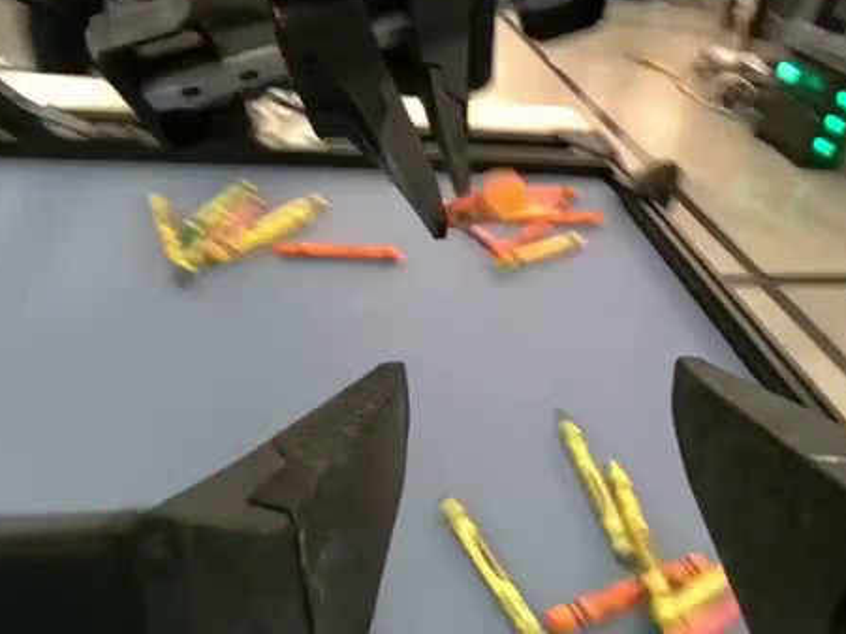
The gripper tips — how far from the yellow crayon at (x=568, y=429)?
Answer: My estimate: 23.9 cm.
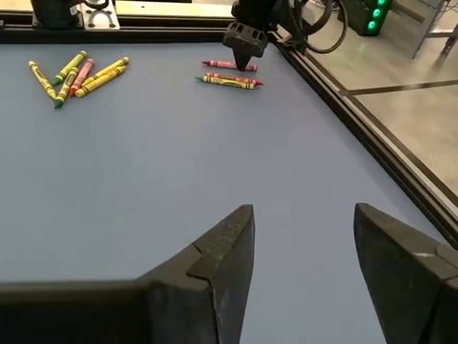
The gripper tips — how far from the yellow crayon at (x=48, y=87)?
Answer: My estimate: 43.0 cm.
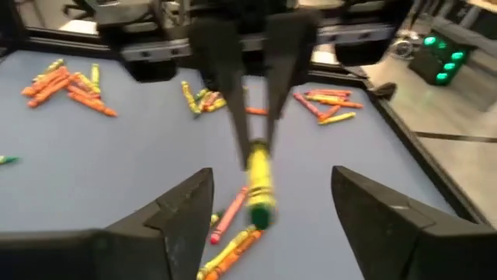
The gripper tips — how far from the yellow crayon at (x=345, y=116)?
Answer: My estimate: 40.8 cm.
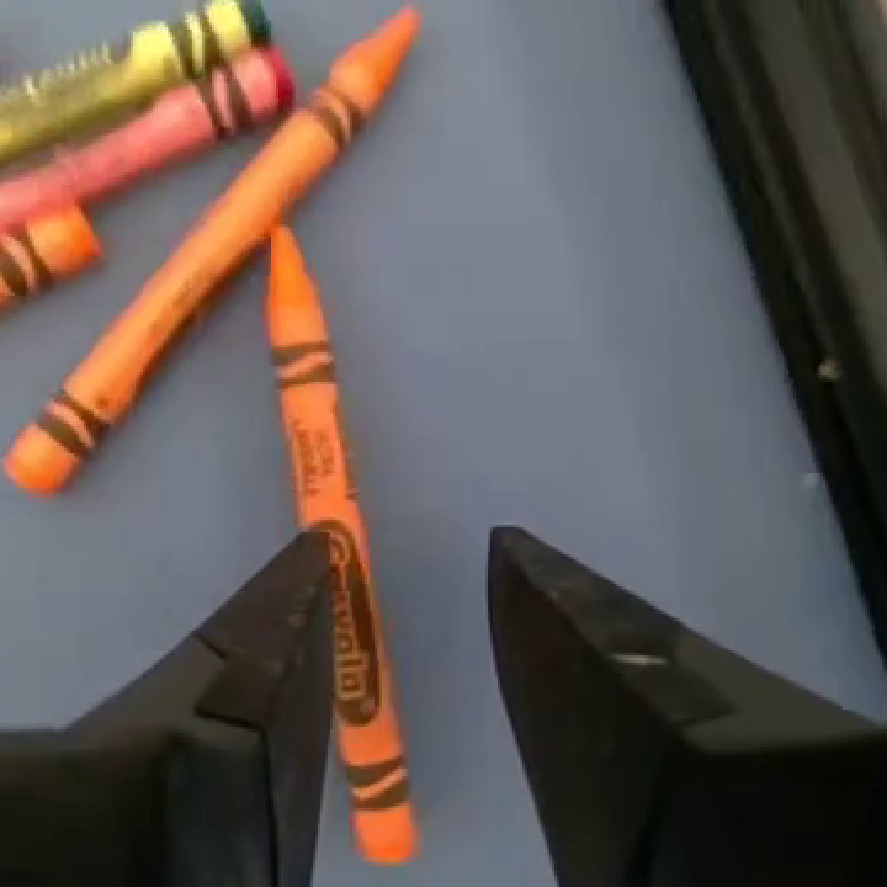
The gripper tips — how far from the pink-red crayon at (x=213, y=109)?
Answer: My estimate: 7.5 cm.
